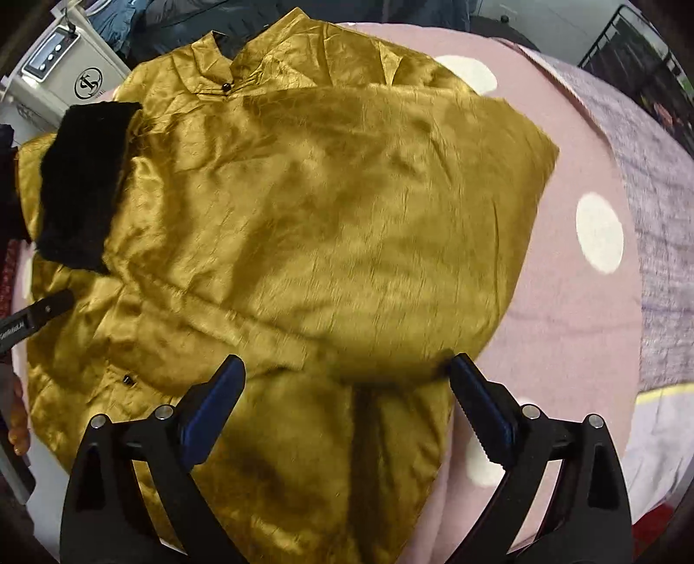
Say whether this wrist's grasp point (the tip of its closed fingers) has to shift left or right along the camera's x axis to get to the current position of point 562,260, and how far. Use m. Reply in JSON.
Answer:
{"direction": "right", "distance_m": 0.177}

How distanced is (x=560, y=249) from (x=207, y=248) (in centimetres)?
27.7

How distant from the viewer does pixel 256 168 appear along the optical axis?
0.18 metres

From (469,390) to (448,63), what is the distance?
0.29 meters

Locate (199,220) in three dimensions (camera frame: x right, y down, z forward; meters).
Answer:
(-0.112, -0.047, 0.178)

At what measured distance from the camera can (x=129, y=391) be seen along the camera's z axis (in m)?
0.17

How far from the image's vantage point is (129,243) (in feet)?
0.60

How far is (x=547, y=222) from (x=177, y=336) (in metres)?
0.31

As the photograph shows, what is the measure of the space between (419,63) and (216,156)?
21.7 cm

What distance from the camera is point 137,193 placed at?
188 mm

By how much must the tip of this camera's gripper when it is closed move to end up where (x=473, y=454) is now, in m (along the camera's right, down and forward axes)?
(0.098, 0.098, 0.027)

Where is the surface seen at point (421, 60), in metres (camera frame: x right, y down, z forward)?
(0.078, -0.227, 0.194)

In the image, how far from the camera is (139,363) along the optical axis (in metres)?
0.17

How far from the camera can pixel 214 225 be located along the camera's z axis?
0.18 metres

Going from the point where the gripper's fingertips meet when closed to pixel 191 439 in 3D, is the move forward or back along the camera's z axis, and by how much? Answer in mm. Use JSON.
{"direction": "back", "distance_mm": 73}

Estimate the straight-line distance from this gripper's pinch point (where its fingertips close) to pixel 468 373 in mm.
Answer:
59

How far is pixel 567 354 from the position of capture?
15.5cm

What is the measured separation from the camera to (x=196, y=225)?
17.7 cm

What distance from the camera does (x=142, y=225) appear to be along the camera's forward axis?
18.4cm

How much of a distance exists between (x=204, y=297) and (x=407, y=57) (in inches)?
11.54

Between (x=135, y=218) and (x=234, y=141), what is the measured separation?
0.12 metres

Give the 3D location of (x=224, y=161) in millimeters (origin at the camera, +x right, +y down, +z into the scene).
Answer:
(-98, -97, 183)
